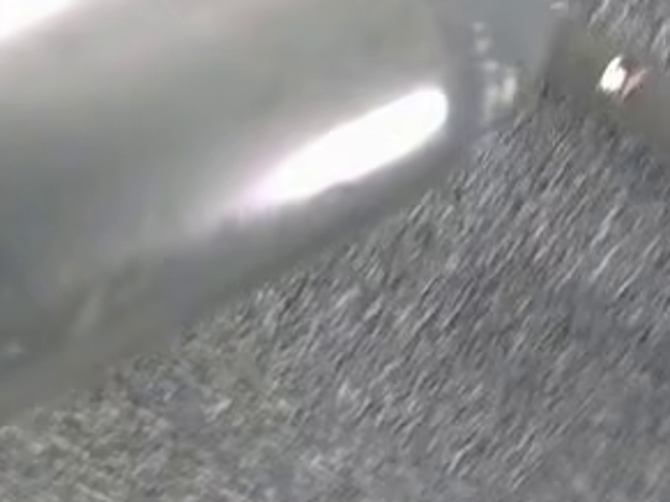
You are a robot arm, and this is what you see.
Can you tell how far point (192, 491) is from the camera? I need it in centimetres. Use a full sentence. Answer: The z-distance from the camera to point (192, 491) is 23 centimeters.
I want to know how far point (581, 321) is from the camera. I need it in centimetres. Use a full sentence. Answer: Seen from the camera, point (581, 321) lies at a depth of 21 centimeters.
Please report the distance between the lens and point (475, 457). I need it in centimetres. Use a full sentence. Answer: In camera coordinates, point (475, 457) has a depth of 22 centimeters.
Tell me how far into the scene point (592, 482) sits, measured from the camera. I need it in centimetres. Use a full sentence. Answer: Seen from the camera, point (592, 482) lies at a depth of 22 centimeters.
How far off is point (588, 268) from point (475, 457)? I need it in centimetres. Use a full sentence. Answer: The segment joining point (475, 457) and point (588, 268) has a length of 5 centimeters.
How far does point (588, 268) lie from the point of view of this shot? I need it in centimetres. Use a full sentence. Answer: The range from the camera to point (588, 268) is 20 centimeters.
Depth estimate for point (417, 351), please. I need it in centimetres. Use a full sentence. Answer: The depth of point (417, 351) is 21 centimeters.
